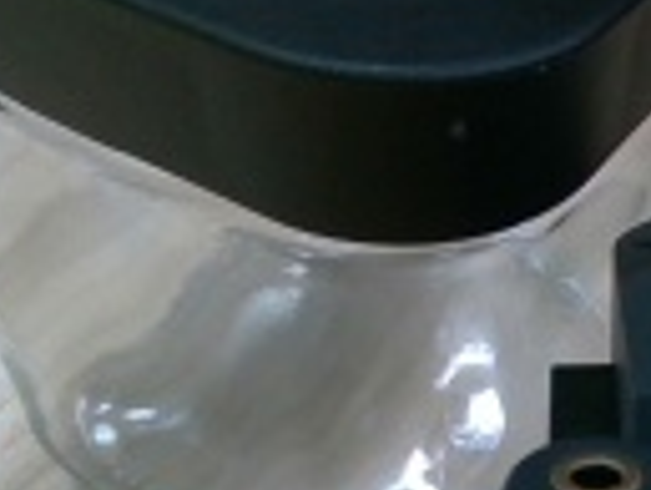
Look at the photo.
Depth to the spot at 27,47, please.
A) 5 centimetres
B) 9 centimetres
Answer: B
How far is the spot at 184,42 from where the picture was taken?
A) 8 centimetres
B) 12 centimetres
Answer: A
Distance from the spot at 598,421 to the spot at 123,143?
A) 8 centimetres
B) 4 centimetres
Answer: B
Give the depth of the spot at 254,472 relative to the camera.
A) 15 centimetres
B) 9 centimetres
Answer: A
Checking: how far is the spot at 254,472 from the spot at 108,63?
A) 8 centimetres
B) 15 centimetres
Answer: A
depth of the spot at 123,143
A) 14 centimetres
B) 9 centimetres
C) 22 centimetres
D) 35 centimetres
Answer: B
